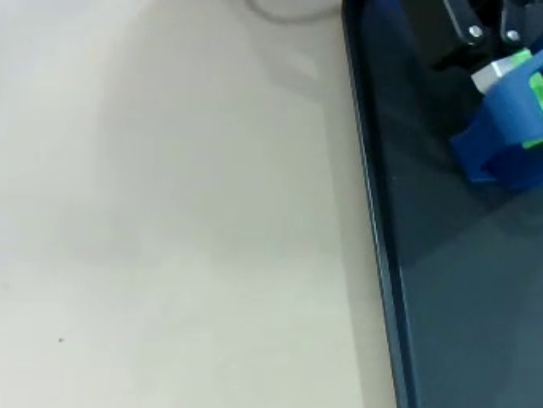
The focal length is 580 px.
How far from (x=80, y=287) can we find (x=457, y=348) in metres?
0.19

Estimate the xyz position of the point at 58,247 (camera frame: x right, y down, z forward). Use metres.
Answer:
(-0.103, 0.018, 0.264)

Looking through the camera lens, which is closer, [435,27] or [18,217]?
[435,27]

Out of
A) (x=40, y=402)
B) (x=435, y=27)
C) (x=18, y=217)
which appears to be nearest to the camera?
(x=435, y=27)

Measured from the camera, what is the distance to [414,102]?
302mm

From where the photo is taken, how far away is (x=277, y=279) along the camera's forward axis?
0.27 meters

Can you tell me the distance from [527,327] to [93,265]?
0.22 metres

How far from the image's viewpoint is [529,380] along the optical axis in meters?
0.27

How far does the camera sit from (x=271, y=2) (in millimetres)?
310

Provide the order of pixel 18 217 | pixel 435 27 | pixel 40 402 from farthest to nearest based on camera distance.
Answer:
pixel 18 217, pixel 40 402, pixel 435 27

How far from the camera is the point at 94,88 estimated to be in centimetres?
28.6

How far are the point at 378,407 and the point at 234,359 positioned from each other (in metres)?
0.07

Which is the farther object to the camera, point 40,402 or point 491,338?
point 491,338

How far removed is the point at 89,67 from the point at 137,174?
66mm

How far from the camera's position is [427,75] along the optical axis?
1.007 ft

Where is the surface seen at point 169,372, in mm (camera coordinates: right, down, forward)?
(-49, 76, 256)

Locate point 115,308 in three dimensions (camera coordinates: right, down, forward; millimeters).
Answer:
(-74, 47, 260)

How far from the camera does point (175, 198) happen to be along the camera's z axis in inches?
10.89

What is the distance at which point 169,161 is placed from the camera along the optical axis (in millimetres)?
281

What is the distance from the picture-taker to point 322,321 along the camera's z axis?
0.27m

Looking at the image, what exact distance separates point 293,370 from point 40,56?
21.0 centimetres

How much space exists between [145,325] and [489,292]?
174 mm

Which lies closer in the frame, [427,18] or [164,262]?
[427,18]
